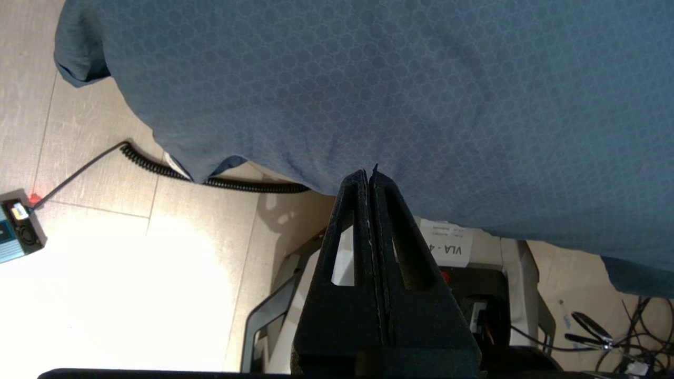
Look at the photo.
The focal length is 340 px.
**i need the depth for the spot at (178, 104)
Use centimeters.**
19.8

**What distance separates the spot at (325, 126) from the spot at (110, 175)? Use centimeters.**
57.8

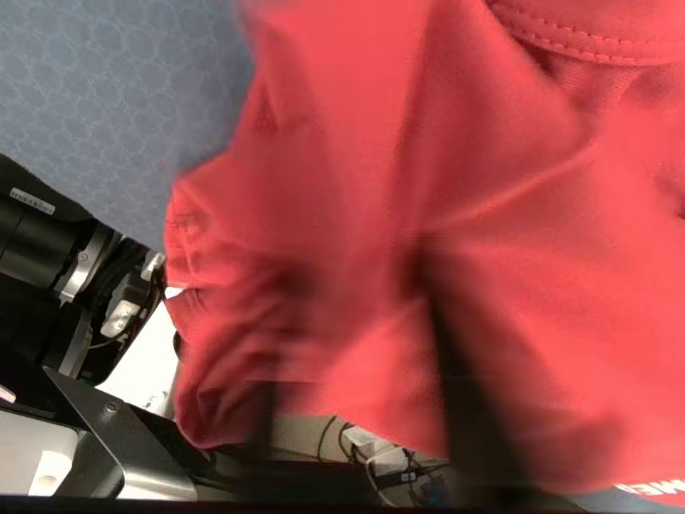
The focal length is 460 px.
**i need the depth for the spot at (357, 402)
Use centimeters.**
14.6

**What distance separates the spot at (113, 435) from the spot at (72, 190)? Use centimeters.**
21.2

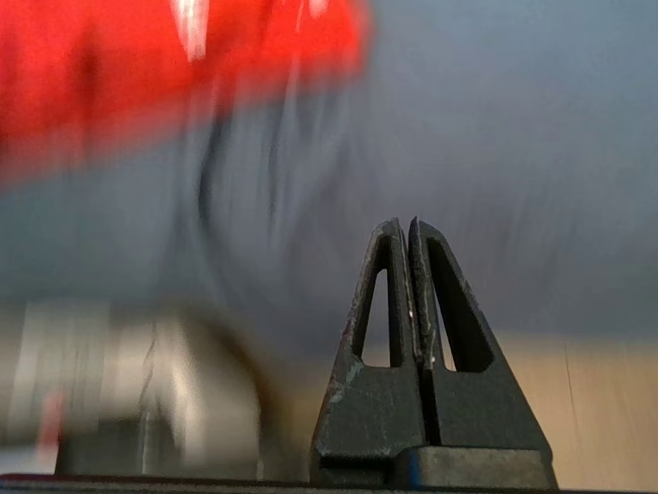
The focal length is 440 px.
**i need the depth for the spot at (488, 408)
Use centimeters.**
7.2

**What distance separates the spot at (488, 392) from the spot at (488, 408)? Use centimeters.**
0.3

